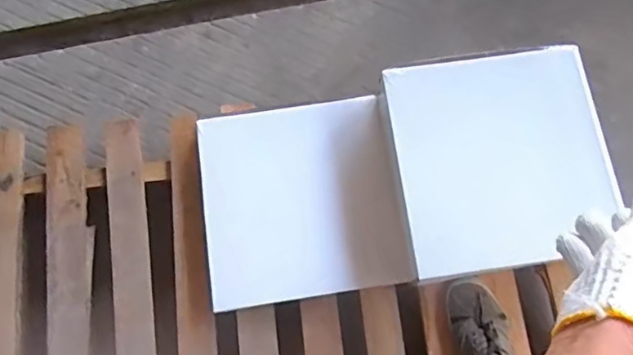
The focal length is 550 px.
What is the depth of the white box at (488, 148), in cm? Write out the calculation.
Opposite edges: (483, 56), (522, 266)
Actual size ≈ 32.7 cm
Apparent size = √((522 − 483)² + (266 − 56)²) = 214 px
Distance from the camera = focal length × actual size / apparent size = 550 × 32.7 / 214 = 84.0 cm
